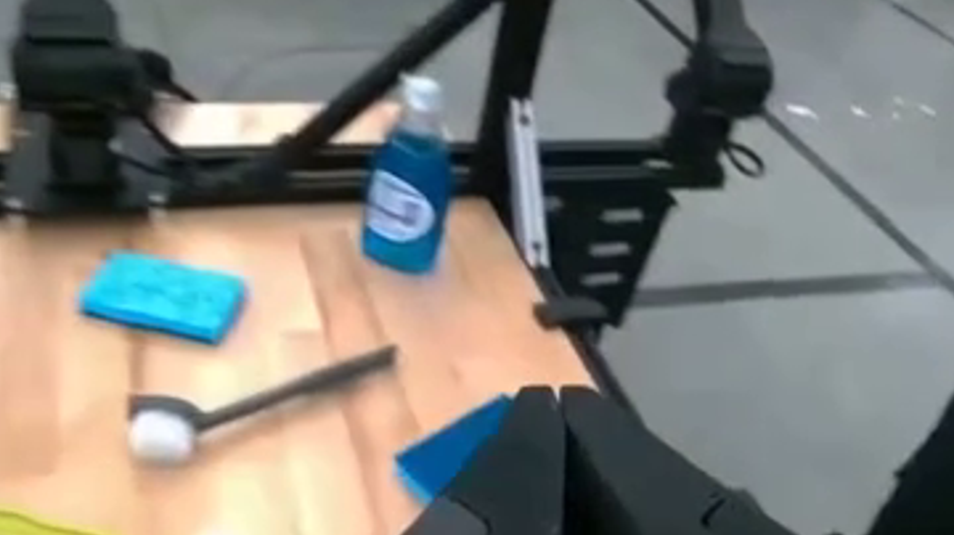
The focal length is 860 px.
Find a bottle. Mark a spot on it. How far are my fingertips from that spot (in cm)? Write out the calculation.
Where the fingertips would meet: pixel (563, 433), depth: about 11.0 cm
Bottle: pixel (409, 192), depth: about 69.6 cm
Forward = object depth - fingertip depth = 69.6 - 11.0 = 58.6 cm
Right of the fingertips: about -7.0 cm
Down from the fingertips: about -9.3 cm
Total distance = sqrt(forward^2 + right^2 + down^2) = sqrt(58.6^2 + (-7.0)^2 + (-9.3)^2) = 59.7 cm
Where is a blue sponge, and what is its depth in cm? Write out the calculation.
Location: (168, 297)
Opposite edges: (92, 280), (237, 313)
Apparent span = sqrt((237 - 92)^2 + (313 - 280)^2) = 149 px
True span: about 11.2 cm
Distance = focal length * true span / apparent span = 860 * 11.2 / 149 = 64.6 cm
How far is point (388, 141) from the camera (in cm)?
69.0
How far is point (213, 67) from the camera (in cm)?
273.0
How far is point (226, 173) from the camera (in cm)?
75.9
